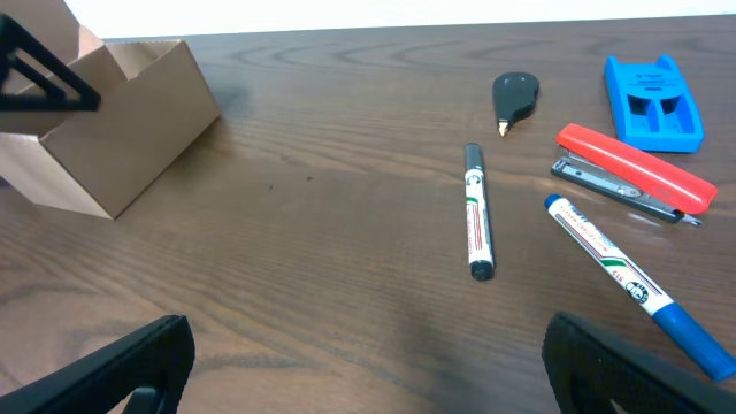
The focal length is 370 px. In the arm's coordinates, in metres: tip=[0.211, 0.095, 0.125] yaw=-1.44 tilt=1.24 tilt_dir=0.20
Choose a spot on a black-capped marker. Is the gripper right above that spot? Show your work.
Black-capped marker: pixel (481, 259)
Going straight down, the gripper lands: below the picture
Offset right in the picture ≈ 0.055 m
Offset up in the picture ≈ 0.111 m
Picture right, in the arm's axes = (cos(yaw), sin(yaw)) = (cos(-1.44), sin(-1.44)) = (0.130, -0.991)
Picture up, in the arm's axes = (-sin(yaw), cos(yaw)) = (0.991, 0.130)
Move = offset right × picture right + offset up × picture up = 0.055 × (0.130, -0.991) + 0.111 × (0.991, 0.130) = (0.117, -0.040) m
New position = tip + move = (0.211, 0.095) + (0.117, -0.040) = (0.328, 0.055) m
Length of the move = √(0.117² + (-0.040)²) = 0.124 m
Lined up (within 0.02 m)? 0.124 ≥ 0.02, so no
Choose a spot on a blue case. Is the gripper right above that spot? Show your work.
Blue case: pixel (656, 110)
Going straight down, the gripper lands: below the picture
Offset right in the picture ≈ 0.224 m
Offset up in the picture ≈ 0.235 m
Picture right, in the arm's axes = (cos(yaw), sin(yaw)) = (cos(-1.44), sin(-1.44)) = (0.130, -0.991)
Picture up, in the arm's axes = (-sin(yaw), cos(yaw)) = (0.991, 0.130)
Move = offset right × picture right + offset up × picture up = 0.224 × (0.130, -0.991) + 0.235 × (0.991, 0.130) = (0.262, -0.191) m
New position = tip + move = (0.211, 0.095) + (0.262, -0.191) = (0.473, -0.096) m
Length of the move = √(0.262² + (-0.191)²) = 0.324 m
Lined up (within 0.02 m)? 0.324 ≥ 0.02, so no
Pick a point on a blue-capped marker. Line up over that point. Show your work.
Blue-capped marker: pixel (711, 357)
Going straight down, the gripper lands: below the picture
Offset right in the picture ≈ 0.152 m
Offset up in the picture ≈ 0.039 m
Picture right, in the arm's axes = (cos(yaw), sin(yaw)) = (cos(-1.44), sin(-1.44)) = (0.130, -0.991)
Picture up, in the arm's axes = (-sin(yaw), cos(yaw)) = (0.991, 0.130)
Move = offset right × picture right + offset up × picture up = 0.152 × (0.130, -0.991) + 0.039 × (0.991, 0.130) = (0.058, -0.146) m
New position = tip + move = (0.211, 0.095) + (0.058, -0.146) = (0.269, -0.051) m
Length of the move = √(0.058² + (-0.146)²) = 0.157 m
Lined up to begin with (within 0.02 m)? 0.157 ≥ 0.02, so no
